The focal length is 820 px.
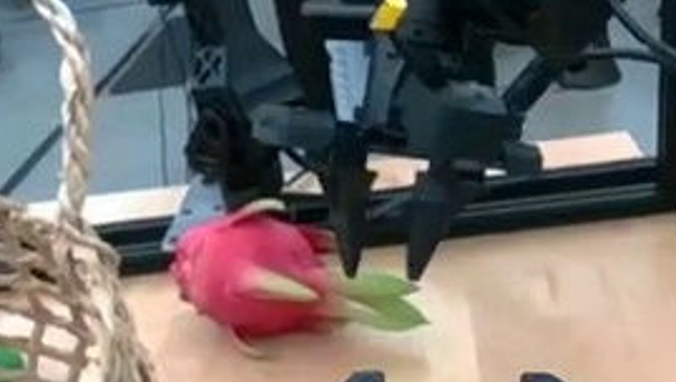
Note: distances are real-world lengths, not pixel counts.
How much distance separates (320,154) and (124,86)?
3.688 m

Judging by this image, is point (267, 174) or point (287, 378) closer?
point (287, 378)

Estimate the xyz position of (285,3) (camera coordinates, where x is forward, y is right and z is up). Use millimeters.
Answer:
(1284, -78, 282)

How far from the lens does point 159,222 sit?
0.761 m

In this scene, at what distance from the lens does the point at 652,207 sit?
0.666 meters

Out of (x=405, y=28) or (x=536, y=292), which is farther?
(x=536, y=292)

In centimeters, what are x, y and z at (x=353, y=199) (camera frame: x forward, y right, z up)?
(49.0, 1.0, -0.6)

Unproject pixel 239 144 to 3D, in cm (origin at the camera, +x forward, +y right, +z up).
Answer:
(67.5, -7.9, 3.6)

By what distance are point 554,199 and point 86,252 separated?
0.460m

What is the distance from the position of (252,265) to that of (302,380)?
86 millimetres

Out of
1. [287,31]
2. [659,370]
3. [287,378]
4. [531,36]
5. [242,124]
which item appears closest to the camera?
[531,36]

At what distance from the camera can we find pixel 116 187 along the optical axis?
9.586ft

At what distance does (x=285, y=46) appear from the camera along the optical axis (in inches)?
52.59

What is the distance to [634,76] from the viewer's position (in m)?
3.252

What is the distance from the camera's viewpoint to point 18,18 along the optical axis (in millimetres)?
5537

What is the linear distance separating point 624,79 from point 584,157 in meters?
2.633

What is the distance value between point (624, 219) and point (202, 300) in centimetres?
35.2

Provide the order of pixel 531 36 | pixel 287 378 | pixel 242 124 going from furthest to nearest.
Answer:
pixel 242 124 → pixel 287 378 → pixel 531 36

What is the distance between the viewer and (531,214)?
67.7 cm

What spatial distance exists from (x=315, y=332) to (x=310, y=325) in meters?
0.015

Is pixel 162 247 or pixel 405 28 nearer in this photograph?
pixel 405 28

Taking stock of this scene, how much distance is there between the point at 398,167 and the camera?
83.5cm

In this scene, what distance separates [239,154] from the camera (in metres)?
0.685
